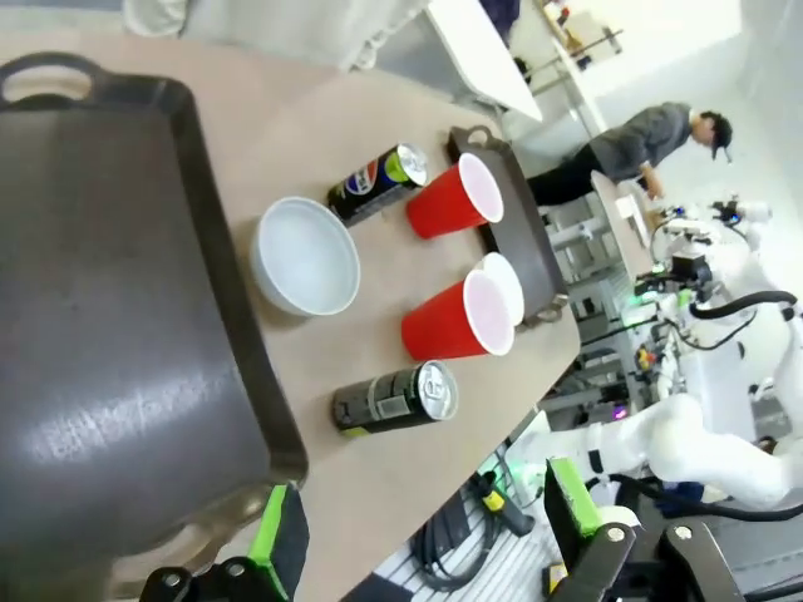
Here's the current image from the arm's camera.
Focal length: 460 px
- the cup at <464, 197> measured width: 8.4 cm
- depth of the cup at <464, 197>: 55.6 cm
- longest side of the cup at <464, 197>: 12.6 cm
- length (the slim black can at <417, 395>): 12.3 cm
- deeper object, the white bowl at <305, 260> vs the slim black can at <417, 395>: The white bowl
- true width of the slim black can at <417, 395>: 5.0 cm
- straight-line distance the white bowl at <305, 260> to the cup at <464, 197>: 22.4 cm
